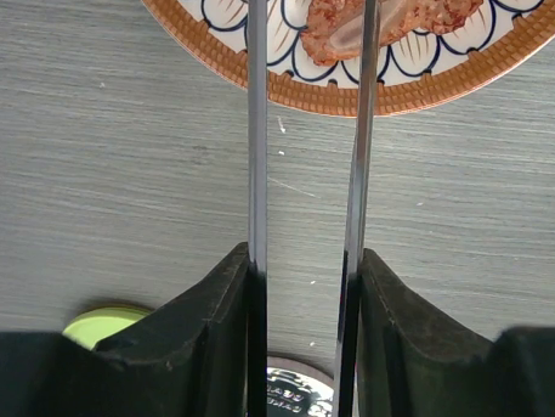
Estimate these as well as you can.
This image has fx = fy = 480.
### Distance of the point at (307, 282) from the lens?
roughly 33.1 centimeters

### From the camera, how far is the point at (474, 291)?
roughly 31.2 centimeters

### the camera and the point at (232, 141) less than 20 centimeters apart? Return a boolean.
false

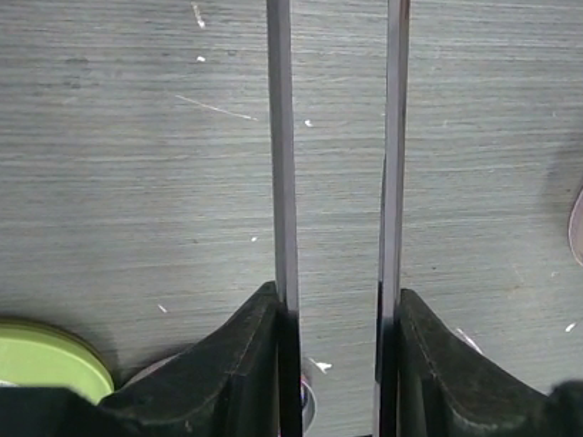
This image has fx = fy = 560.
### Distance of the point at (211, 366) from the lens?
roughly 9.0 centimeters

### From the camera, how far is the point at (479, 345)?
roughly 39.6 centimeters

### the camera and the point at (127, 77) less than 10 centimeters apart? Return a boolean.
false

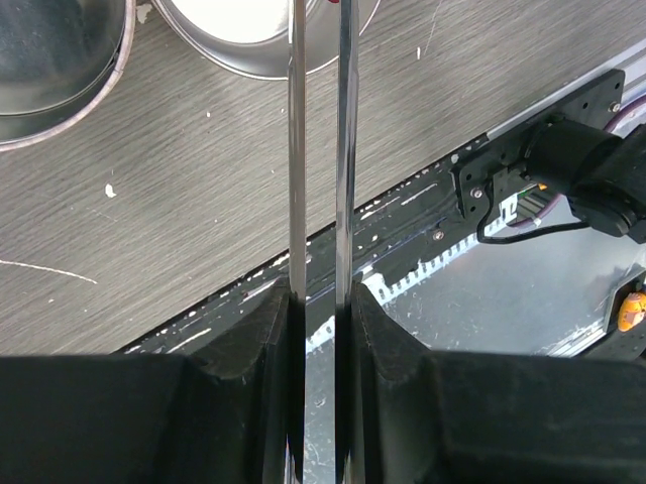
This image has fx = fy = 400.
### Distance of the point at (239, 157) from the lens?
roughly 27.6 centimeters

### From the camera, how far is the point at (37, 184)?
roughly 23.2 centimeters

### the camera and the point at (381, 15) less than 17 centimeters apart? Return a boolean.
false

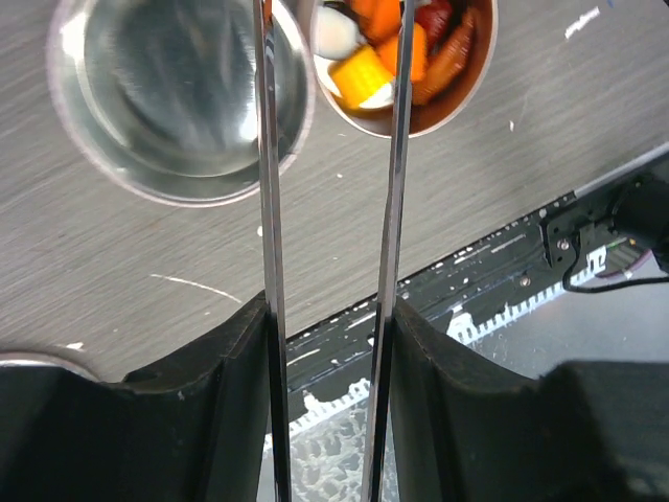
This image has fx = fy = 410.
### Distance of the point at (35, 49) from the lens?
roughly 24.7 centimeters

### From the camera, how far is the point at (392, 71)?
roughly 27.2 centimeters

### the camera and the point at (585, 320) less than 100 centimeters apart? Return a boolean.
true

